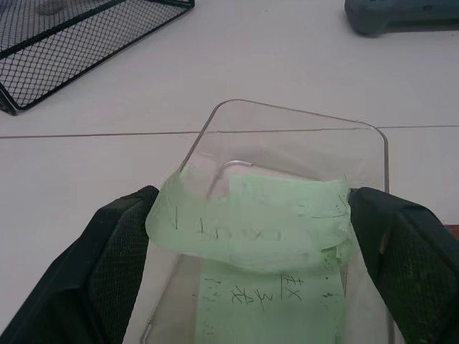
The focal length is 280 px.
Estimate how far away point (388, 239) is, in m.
0.073
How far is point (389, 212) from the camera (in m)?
0.073
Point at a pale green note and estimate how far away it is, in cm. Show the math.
Pixel: (244, 308)
Edge pixels: (198, 301), (344, 315)
Size in the image = √((344 − 198)² + (315 − 301)²) = 147 px
True size ≈ 5.7 cm
Depth = focal length × true size / size in the image = 280 × 5.7 / 147 = 10.9 cm
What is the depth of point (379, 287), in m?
0.077
